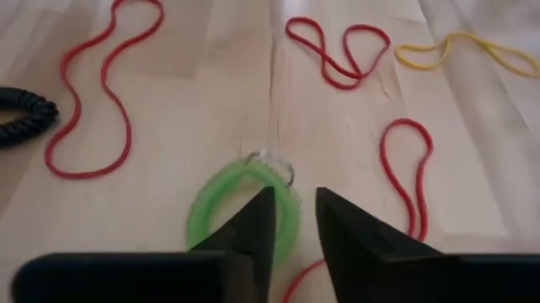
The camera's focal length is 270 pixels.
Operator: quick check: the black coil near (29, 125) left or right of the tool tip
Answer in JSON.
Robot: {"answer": "left"}
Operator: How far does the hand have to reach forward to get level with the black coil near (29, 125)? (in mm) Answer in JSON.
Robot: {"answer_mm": 27}
